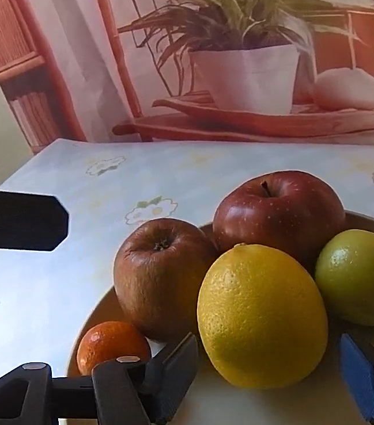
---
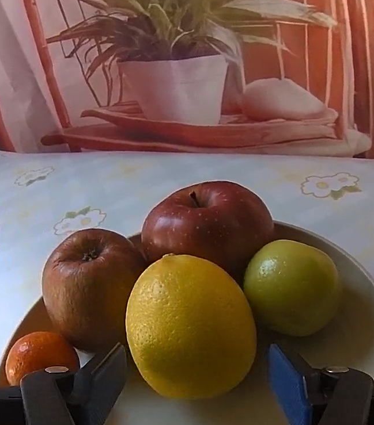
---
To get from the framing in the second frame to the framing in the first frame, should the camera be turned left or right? left
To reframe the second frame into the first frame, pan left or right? left
